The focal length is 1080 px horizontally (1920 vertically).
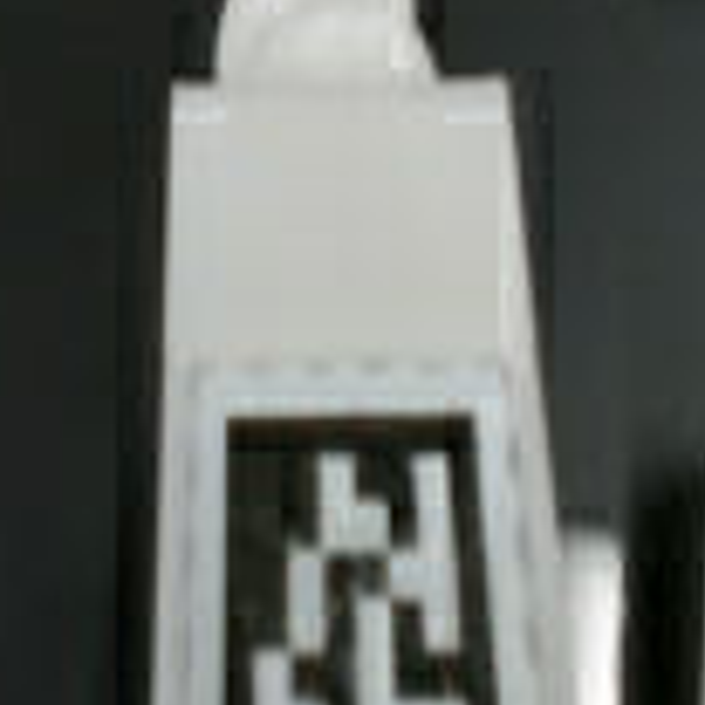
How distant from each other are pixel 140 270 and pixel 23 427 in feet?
0.094

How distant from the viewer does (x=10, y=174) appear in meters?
0.210

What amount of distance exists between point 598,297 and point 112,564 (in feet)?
0.351

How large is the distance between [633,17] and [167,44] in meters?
0.103

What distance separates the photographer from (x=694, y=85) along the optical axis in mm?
248

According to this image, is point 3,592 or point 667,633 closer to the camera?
point 3,592

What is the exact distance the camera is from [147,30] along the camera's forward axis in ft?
0.725

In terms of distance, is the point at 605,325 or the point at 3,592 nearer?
the point at 3,592

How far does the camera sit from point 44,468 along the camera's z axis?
0.203m

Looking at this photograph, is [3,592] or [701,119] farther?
[701,119]

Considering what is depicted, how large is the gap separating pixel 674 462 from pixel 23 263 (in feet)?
0.446

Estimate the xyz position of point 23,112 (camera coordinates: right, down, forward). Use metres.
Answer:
(-0.065, -0.027, 0.212)

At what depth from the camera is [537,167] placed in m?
0.236

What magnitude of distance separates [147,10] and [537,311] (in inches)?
3.47

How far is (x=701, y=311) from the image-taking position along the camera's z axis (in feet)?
0.786

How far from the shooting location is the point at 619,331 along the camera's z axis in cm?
23.4

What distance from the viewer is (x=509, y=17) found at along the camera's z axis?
0.787 ft

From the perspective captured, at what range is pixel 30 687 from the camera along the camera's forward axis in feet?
0.644

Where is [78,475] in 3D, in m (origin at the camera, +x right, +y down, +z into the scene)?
(-0.052, 0.013, 0.204)

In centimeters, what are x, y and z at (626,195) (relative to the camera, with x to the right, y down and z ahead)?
(5.9, -1.9, 24.0)

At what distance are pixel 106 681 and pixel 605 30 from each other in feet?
0.439
